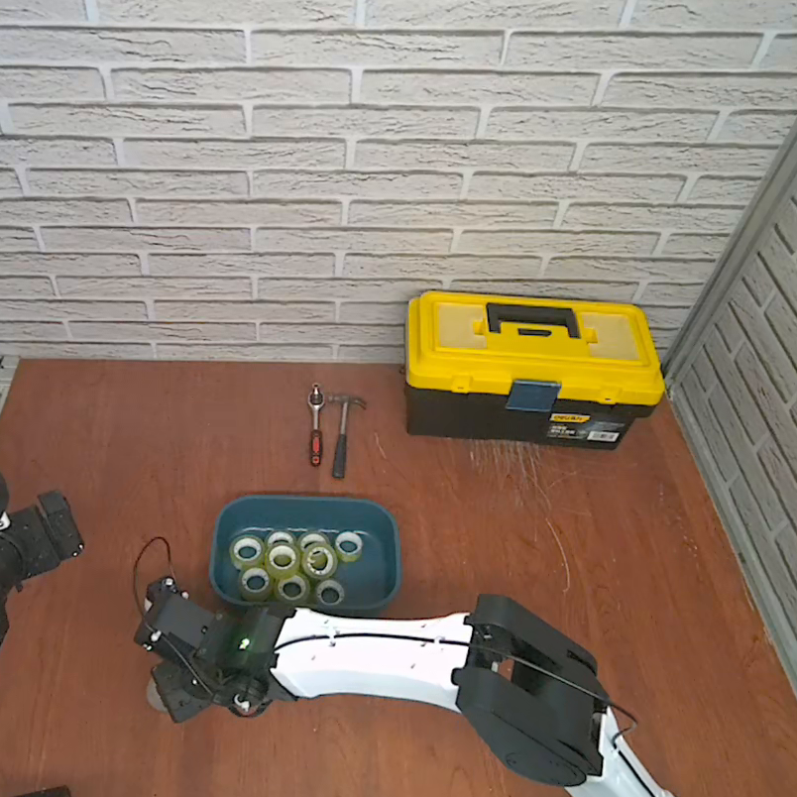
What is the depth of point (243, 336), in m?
1.232
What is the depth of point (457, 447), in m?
1.125
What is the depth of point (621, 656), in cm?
91.3
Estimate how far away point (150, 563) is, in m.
0.998
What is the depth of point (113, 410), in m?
1.175
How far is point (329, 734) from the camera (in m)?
0.851
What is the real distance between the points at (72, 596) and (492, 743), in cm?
62.5
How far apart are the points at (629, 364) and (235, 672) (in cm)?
70.8
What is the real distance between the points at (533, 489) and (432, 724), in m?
0.392
